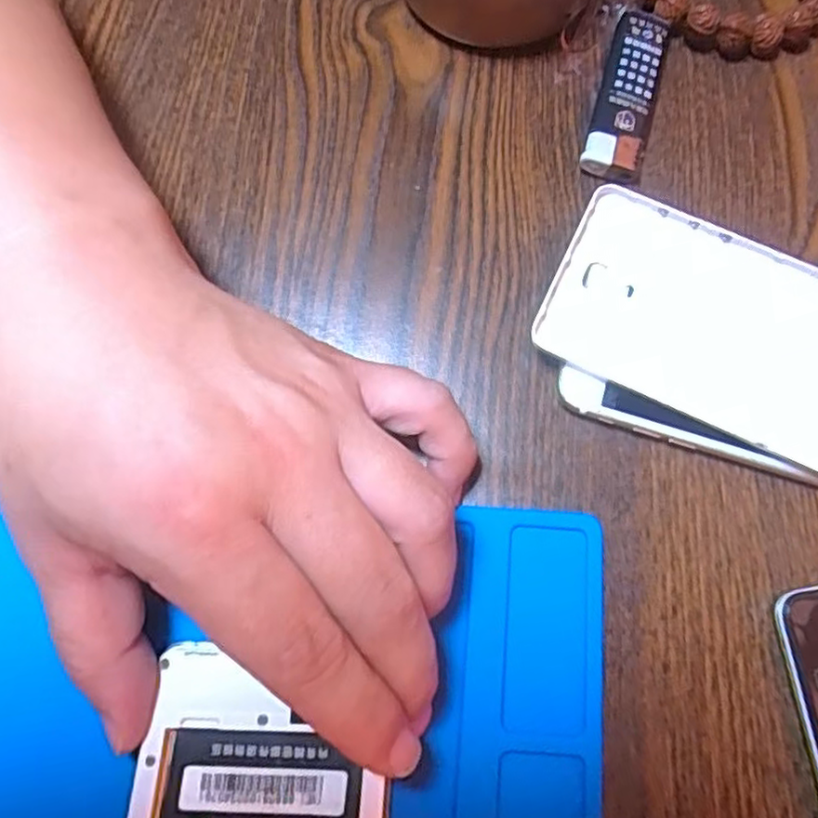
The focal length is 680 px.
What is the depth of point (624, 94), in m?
0.276
